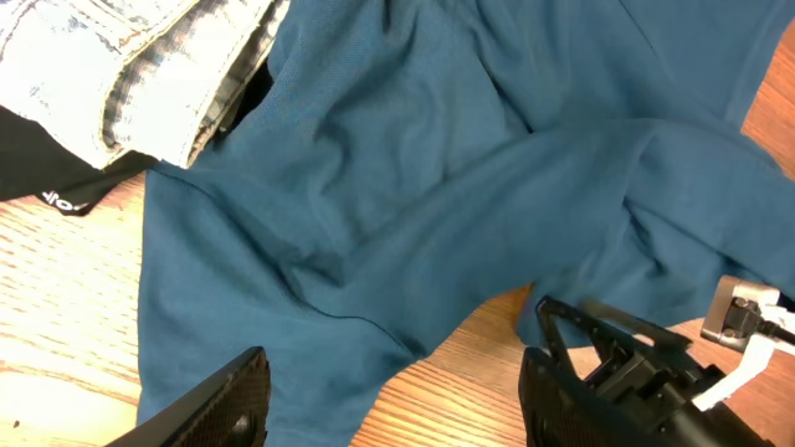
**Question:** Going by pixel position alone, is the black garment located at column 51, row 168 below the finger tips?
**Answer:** no

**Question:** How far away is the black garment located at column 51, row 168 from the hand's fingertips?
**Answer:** 24.5 centimeters

